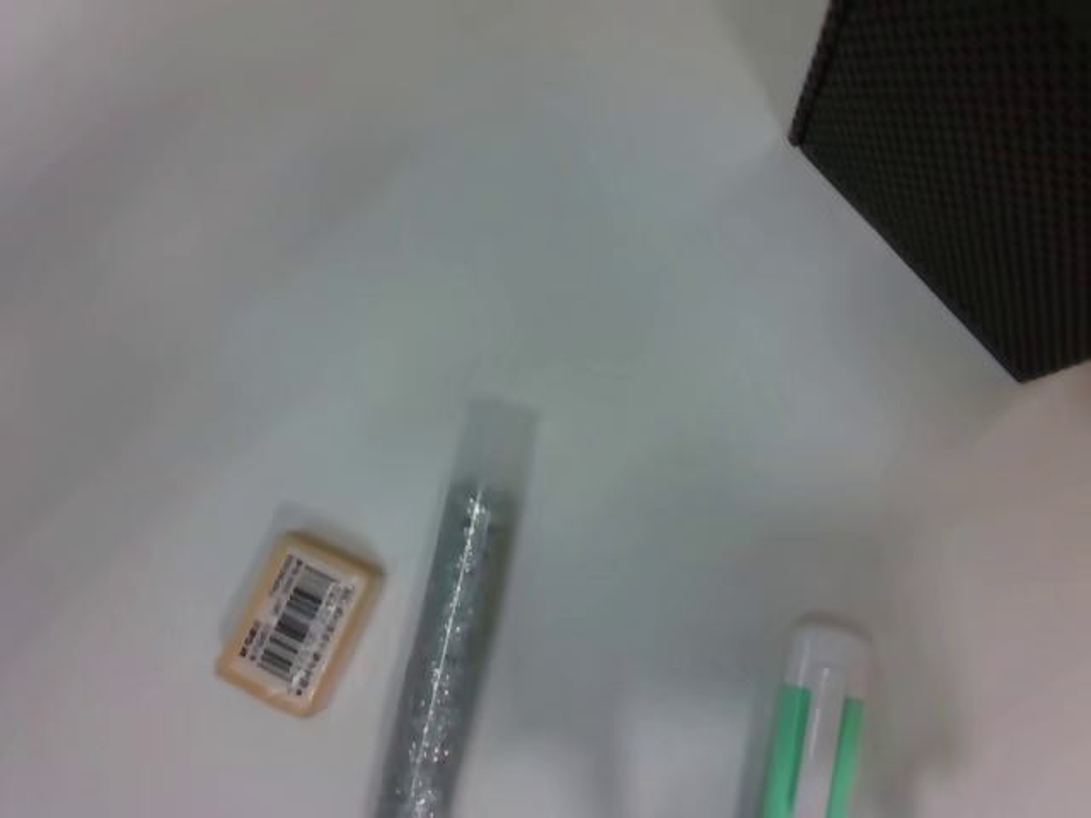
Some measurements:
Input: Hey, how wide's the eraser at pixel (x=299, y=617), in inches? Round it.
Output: 1 in.
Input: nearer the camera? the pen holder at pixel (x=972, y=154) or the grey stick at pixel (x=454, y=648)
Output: The pen holder.
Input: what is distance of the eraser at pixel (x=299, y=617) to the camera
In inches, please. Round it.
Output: 8 in.
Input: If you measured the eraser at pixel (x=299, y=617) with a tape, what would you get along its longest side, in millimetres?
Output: 34 mm.
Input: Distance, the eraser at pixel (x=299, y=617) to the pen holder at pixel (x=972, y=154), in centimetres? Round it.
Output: 15 cm.
